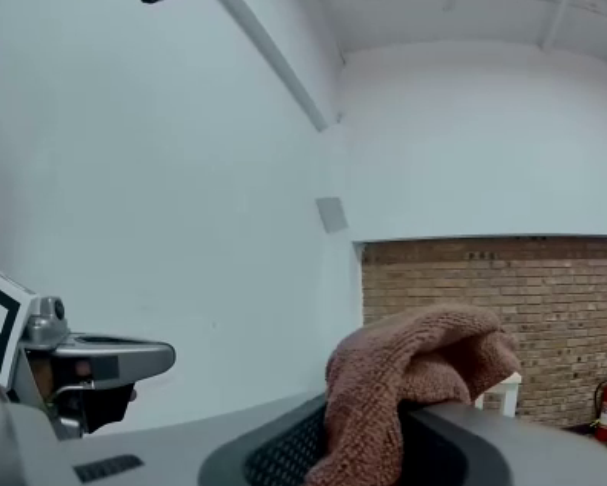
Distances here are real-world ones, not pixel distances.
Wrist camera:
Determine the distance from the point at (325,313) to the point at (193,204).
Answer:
1.02 m
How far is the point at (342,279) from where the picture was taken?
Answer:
1.45 m
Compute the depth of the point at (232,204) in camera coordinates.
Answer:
0.86 m
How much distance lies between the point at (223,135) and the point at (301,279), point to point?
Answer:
0.75 m
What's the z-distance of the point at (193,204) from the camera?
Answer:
0.71 m
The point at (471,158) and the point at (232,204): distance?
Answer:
1.44 m
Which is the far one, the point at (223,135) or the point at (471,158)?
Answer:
The point at (471,158)
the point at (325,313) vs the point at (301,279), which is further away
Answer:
The point at (325,313)
